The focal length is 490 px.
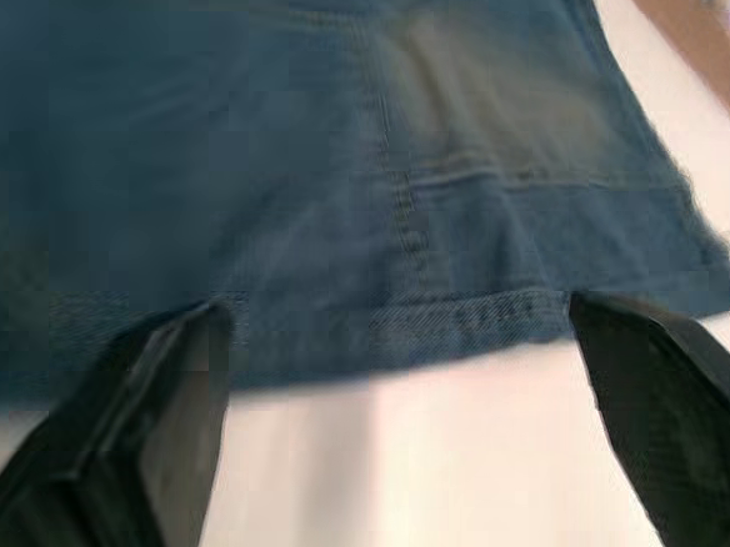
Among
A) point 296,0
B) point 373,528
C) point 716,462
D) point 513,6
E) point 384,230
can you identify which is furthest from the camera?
point 513,6

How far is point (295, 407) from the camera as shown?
0.460 ft

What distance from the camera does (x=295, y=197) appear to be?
0.548 ft

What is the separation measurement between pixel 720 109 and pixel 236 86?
42.3 centimetres

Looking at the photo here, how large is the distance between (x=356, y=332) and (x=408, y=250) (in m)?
0.04

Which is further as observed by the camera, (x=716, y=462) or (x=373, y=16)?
(x=373, y=16)

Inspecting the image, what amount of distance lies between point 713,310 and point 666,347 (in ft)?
0.78

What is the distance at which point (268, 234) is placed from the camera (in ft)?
0.51

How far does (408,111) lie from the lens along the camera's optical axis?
21.9 cm

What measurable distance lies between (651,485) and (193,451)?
69mm

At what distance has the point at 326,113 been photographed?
7.84 inches

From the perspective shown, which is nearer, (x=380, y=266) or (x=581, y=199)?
(x=380, y=266)

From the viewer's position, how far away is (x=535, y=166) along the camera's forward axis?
24.1 cm

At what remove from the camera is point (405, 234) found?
18.0 cm

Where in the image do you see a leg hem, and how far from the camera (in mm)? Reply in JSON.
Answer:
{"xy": [469, 322], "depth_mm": 169}

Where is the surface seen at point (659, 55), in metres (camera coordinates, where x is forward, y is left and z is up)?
(0.416, -0.253, 0.188)

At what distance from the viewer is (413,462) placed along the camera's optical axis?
0.483 feet

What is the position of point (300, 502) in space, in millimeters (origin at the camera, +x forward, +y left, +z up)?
(129, 17, -59)
